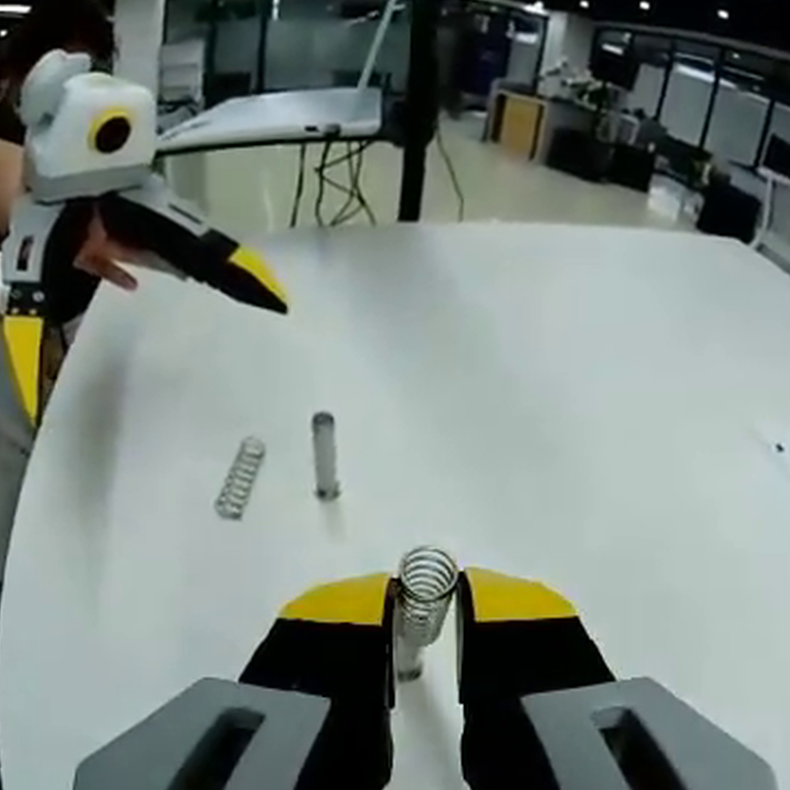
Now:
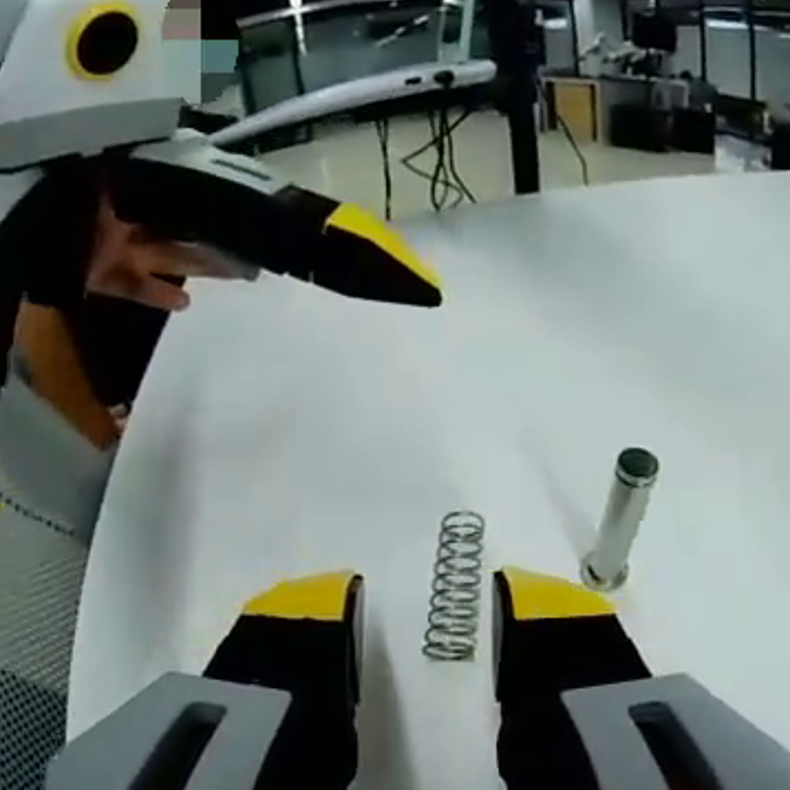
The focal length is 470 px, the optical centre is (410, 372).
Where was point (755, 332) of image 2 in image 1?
[524, 366]
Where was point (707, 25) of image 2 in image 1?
[674, 69]
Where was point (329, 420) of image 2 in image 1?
[206, 379]
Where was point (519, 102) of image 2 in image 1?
[418, 139]
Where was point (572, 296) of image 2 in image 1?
[394, 318]
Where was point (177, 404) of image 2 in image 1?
[108, 354]
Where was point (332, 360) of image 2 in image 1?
[215, 339]
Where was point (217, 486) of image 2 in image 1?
[130, 411]
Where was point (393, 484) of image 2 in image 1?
[235, 423]
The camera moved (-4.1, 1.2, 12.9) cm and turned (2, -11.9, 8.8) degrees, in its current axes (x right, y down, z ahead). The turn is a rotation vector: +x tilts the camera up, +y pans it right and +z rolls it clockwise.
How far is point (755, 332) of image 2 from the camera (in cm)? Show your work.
Match in image 1: (524, 366)
Lens distortion: too large to triangulate
Estimated depth ≈ 23.3 cm
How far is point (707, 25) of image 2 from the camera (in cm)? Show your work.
Match in image 1: (674, 69)
Lens distortion: too large to triangulate
Estimated depth ≈ 335.1 cm
